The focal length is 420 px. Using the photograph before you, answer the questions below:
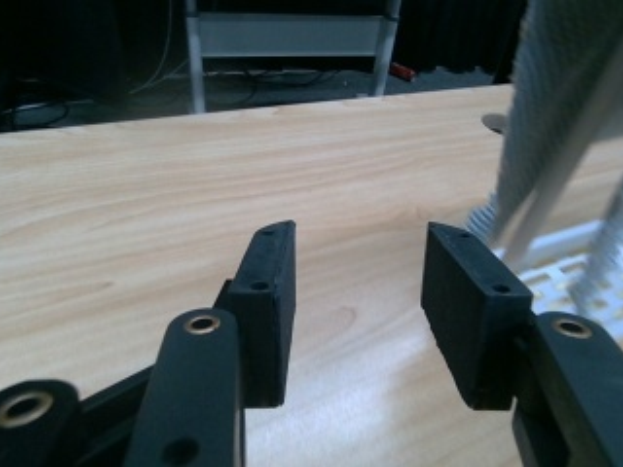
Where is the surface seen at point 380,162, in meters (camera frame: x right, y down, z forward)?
(0.057, -0.058, 0.346)

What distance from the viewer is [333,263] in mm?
256

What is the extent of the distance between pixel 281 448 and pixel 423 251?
0.150 m

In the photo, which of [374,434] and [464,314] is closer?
[464,314]

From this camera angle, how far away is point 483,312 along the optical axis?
0.073 metres

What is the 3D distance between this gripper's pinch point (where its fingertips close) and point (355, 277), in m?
0.137

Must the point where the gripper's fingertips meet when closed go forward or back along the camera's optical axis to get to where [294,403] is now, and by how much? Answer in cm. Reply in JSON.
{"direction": "forward", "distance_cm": 7.5}

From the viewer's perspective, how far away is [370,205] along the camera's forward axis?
302 millimetres

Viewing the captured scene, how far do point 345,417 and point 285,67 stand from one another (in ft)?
6.633

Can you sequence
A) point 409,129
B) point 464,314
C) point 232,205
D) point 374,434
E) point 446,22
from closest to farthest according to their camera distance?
point 464,314, point 374,434, point 232,205, point 409,129, point 446,22

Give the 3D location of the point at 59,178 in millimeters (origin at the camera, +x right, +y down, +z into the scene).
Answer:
(-173, -38, 292)

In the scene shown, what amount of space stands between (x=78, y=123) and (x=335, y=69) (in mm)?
1196

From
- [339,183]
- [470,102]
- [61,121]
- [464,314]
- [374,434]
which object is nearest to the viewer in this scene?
[464,314]

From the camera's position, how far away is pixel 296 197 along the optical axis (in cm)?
30.0

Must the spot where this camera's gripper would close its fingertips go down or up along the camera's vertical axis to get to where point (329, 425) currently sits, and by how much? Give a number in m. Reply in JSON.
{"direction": "down", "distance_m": 0.076}

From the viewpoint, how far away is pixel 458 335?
8.5 centimetres

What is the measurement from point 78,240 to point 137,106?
5.205 ft

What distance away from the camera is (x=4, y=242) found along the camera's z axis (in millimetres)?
244

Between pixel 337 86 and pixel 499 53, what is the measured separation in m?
1.094

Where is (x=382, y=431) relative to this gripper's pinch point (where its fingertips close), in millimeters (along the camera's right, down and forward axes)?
(19, 79, 70)

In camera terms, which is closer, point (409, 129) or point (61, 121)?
point (409, 129)

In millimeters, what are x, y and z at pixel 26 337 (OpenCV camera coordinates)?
(-134, 49, 201)

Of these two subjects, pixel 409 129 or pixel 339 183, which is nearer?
pixel 339 183

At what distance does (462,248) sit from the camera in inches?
3.52

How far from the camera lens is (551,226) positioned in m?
0.303

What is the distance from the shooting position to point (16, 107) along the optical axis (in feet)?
5.058

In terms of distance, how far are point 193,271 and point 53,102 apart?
1717mm
